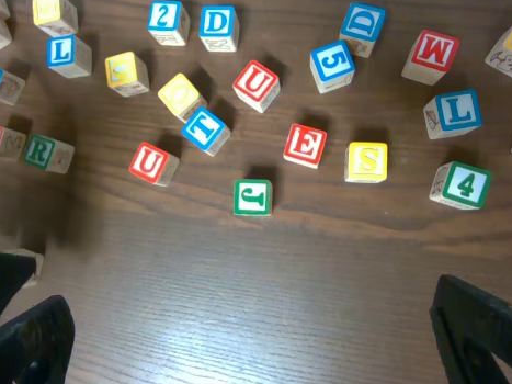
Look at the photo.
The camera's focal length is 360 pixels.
### A crop window starts centred on the image; to move it farther from the green-faced cube at (462, 181), should it slide right or left?
Left.

### Suppose the green-faced cube at (462, 181) and the yellow cube at (367, 154) swapped positions. From the camera's view, which side of the yellow cube at (367, 154) would the green-faced cube at (462, 181) sit on, right or left?
Left.

